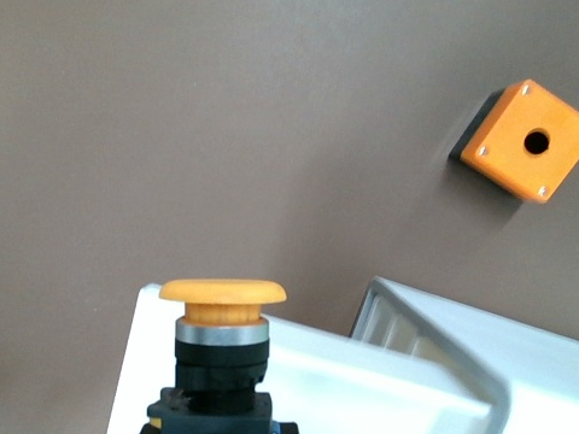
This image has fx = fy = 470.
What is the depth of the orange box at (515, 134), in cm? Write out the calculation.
Actual size ≈ 9.8 cm
Edges: (480, 111), (569, 170)
Size in pixels = √((569 - 480)² + (170 - 111)²) = 107 px
Depth = focal length × actual size / size in pixels = 470 × 9.8 / 107 = 43.0 cm
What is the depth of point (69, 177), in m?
0.476
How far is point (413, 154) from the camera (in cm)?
45.7
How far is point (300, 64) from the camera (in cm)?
44.4
